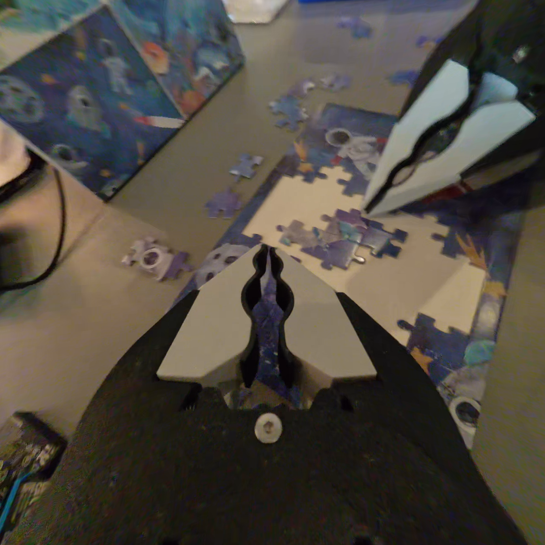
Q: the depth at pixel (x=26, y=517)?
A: I'd estimate 0.124 m.
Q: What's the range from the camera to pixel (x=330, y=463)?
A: The depth is 0.045 m.
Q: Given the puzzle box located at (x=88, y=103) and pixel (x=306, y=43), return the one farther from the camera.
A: Pixel (x=306, y=43) is deeper.
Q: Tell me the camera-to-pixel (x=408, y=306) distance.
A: It's 0.166 m away.
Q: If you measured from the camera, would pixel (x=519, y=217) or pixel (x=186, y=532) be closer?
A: Pixel (x=186, y=532) is in front.
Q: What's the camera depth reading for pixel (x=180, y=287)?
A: I'd estimate 0.197 m.
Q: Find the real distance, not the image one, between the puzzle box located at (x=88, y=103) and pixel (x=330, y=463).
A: About 0.330 m, straight-line.
